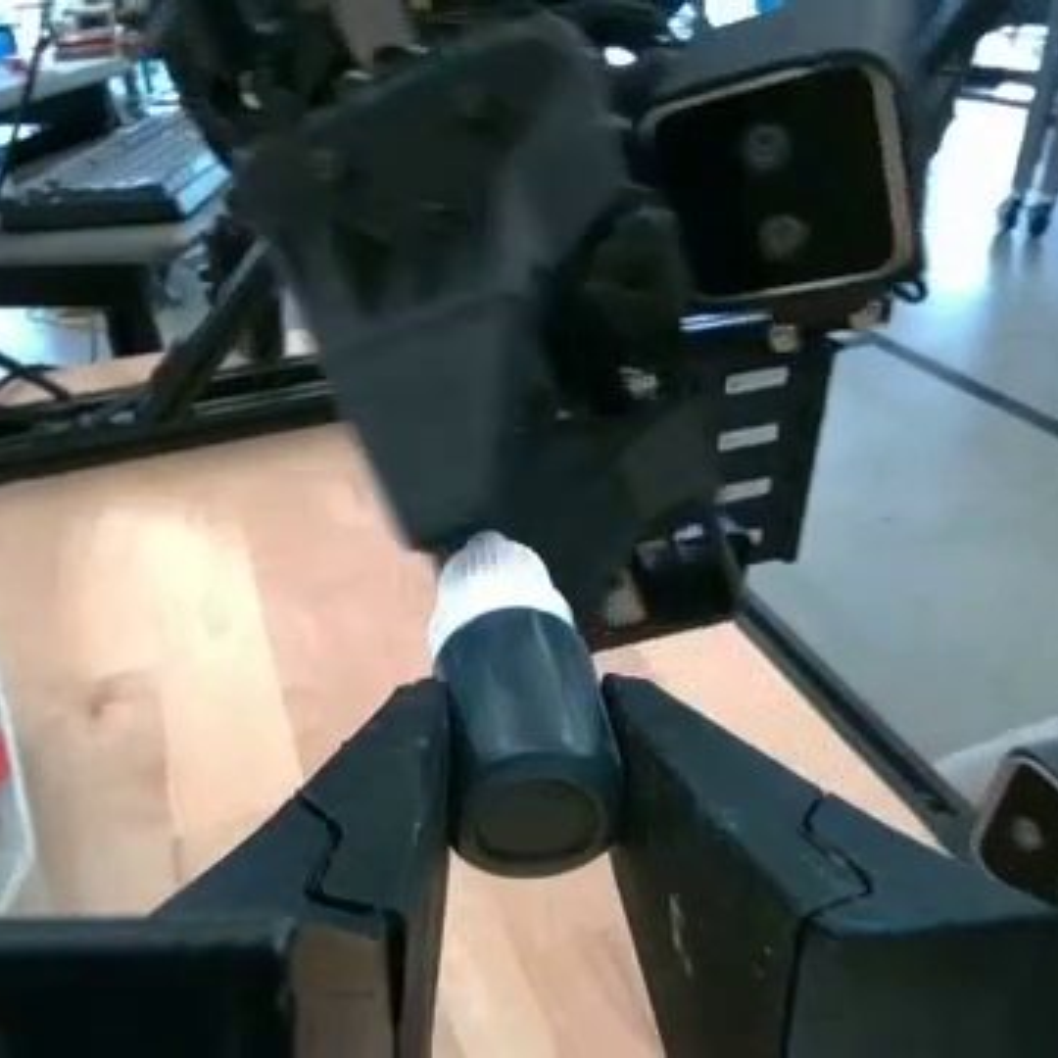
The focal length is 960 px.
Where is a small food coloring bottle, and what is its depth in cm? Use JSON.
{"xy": [530, 750], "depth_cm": 9.2}
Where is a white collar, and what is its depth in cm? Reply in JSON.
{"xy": [501, 598], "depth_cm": 11.1}
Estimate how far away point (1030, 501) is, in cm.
202.2
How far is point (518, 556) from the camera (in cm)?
12.1
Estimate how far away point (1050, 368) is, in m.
2.568
